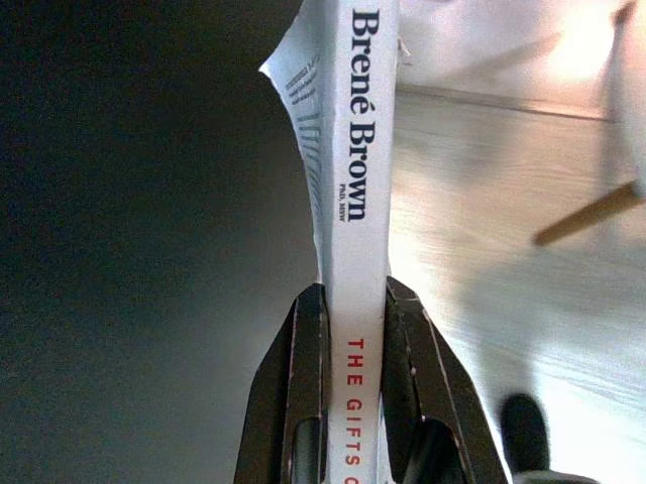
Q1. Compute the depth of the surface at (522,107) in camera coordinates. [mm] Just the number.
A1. 634

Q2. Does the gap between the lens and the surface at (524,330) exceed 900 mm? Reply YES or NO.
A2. NO.

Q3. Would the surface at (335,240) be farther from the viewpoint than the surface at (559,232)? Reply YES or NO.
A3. NO.

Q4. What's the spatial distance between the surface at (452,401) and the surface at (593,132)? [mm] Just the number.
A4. 668

